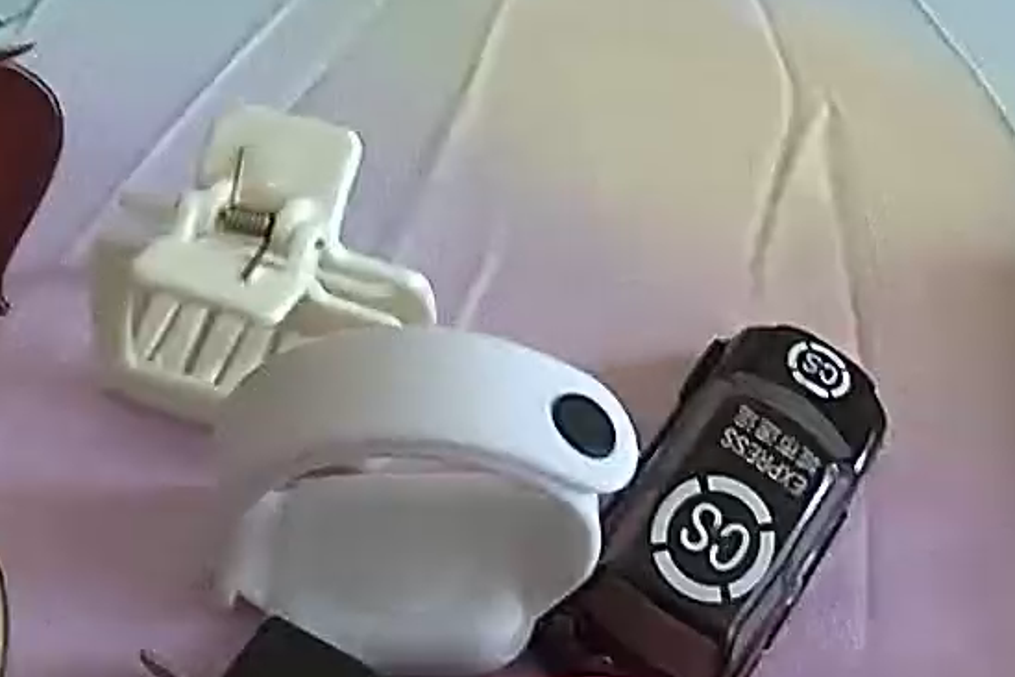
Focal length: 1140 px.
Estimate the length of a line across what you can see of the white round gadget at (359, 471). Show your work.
Physical span: about 5.4 cm
Edge pixels: (219, 417), (593, 562)
Span in the image = sqrt((593 - 219)^2 + (562 - 417)^2) = 401 px
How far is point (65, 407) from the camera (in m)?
0.186
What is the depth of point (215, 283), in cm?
14.8
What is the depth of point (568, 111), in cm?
22.6
